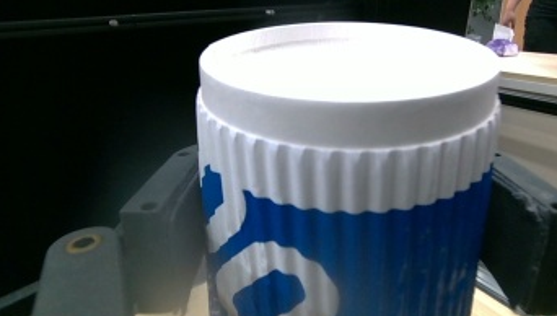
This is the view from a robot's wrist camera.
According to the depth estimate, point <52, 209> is 115.7 cm from the camera.
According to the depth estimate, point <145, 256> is 7.0 cm from the camera.
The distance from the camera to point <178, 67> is 118.9 cm.
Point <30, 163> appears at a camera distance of 107.7 cm.
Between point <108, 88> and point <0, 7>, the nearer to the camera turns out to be point <0, 7>.
